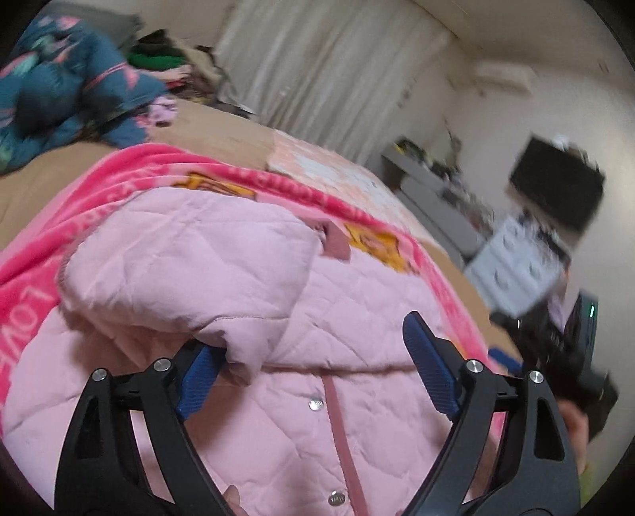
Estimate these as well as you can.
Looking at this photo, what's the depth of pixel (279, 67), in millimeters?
~1956 millimeters
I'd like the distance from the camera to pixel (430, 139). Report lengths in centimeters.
~259.4 centimeters
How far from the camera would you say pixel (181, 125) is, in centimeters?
~79.3 centimeters
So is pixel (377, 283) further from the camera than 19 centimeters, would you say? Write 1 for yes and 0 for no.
1
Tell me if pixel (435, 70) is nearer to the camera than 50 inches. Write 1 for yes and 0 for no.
0
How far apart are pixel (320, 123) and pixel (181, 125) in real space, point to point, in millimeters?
~1951 millimeters
